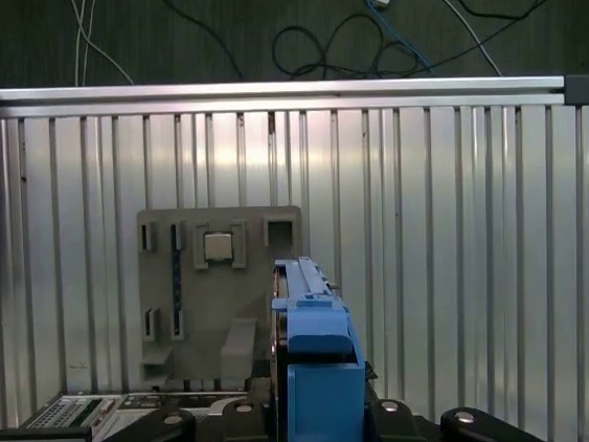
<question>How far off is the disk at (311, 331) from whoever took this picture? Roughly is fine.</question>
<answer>12cm</answer>
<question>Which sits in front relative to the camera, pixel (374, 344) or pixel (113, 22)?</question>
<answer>Pixel (374, 344)</answer>
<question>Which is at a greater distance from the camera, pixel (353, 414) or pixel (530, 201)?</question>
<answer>Pixel (530, 201)</answer>
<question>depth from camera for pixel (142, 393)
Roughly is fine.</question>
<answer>52cm</answer>
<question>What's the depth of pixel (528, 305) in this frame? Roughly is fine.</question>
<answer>55cm</answer>
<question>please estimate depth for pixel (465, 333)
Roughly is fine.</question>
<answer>55cm</answer>
